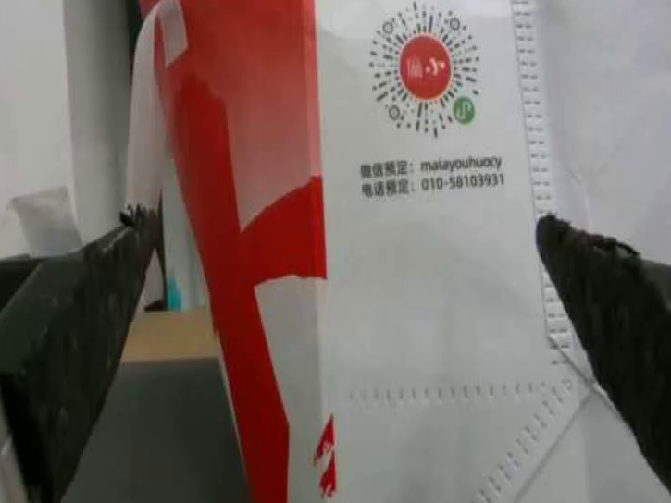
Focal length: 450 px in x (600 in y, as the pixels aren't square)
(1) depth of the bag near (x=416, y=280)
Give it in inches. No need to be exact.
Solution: 7 in from the camera.
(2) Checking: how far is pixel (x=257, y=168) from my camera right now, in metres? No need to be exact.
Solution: Its depth is about 0.20 m.
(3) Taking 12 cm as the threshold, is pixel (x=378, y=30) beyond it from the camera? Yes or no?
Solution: yes
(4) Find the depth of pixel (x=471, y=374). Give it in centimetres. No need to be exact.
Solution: Its depth is about 19 cm.
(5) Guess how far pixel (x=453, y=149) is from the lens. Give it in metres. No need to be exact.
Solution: The depth is 0.19 m.
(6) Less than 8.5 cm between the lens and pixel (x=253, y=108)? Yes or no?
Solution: no
